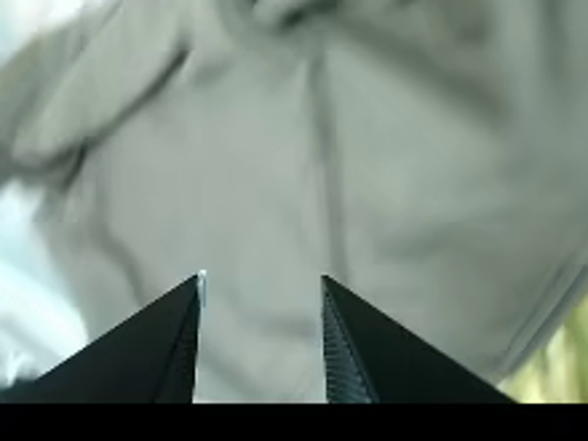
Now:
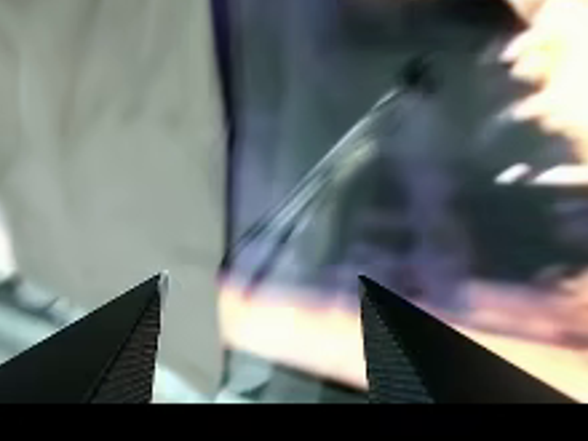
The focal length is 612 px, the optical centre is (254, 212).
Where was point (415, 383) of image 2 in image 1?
on the gripper
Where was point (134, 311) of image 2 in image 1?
on the gripper
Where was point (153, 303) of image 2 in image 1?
on the gripper
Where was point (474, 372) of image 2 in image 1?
on the gripper
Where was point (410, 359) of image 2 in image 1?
on the gripper
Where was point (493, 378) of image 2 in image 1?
on the gripper
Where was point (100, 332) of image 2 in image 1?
on the gripper
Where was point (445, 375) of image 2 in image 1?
on the gripper
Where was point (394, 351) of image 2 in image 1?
on the gripper
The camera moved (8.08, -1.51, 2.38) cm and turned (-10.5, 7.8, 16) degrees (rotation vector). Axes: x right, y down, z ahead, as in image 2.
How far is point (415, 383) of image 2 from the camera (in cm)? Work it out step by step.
Same point in image 1: it moves with the camera, so can't triangulate
Depth by eye: about 14.6 cm
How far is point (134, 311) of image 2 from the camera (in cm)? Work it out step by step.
Same point in image 1: it moves with the camera, so can't triangulate
Depth by eye: about 16.5 cm
